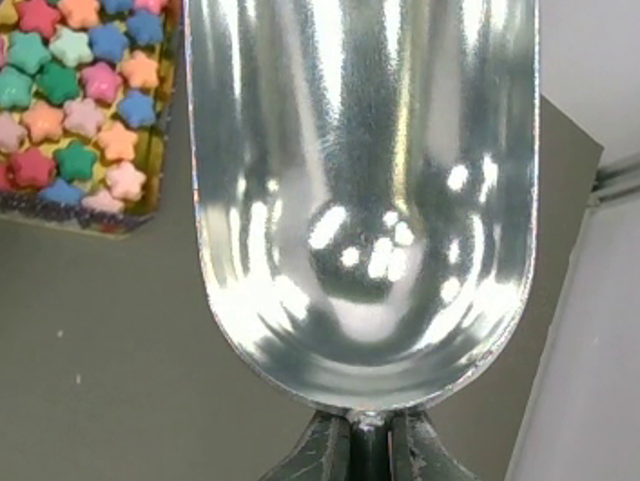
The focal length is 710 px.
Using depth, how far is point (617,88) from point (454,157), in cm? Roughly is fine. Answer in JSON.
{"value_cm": 54}

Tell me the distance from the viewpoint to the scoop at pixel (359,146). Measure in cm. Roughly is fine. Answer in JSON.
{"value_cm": 13}

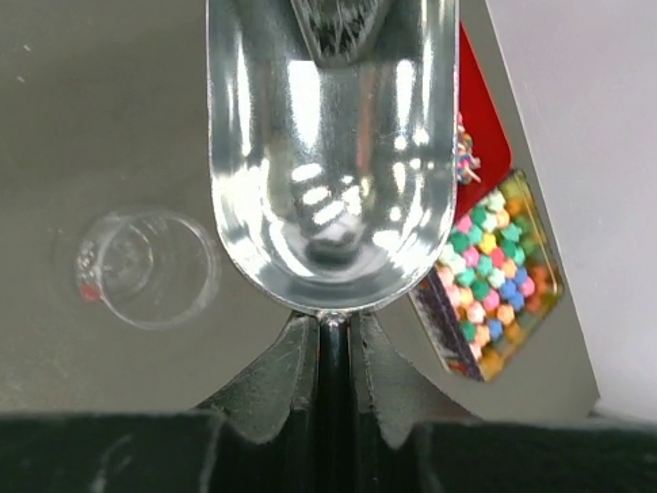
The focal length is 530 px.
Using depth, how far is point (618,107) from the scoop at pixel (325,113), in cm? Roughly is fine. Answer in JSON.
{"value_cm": 54}

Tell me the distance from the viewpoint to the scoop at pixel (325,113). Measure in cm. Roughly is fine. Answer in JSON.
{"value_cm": 12}

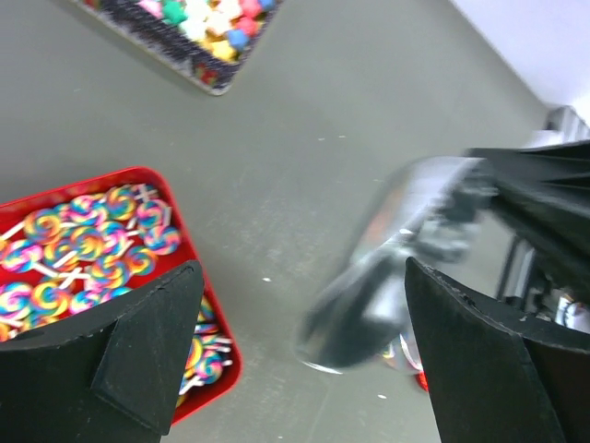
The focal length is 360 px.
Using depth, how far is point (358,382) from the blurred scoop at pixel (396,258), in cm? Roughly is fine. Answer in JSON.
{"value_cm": 28}

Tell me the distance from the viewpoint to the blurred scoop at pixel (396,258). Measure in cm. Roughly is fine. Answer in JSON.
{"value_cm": 15}

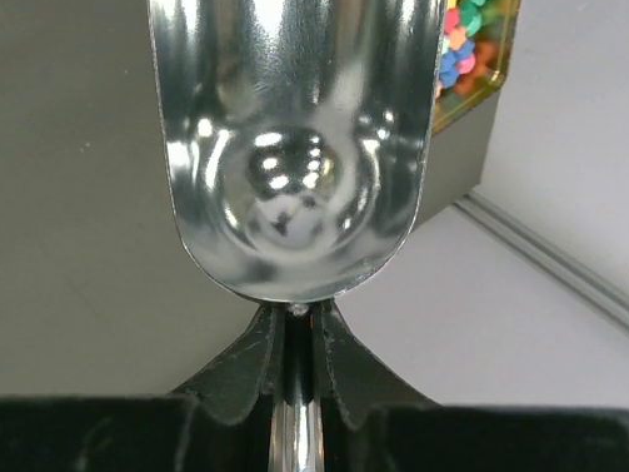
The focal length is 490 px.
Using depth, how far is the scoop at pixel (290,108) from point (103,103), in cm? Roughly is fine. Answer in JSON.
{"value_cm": 24}

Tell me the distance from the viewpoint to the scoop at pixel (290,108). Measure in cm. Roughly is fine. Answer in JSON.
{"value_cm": 11}

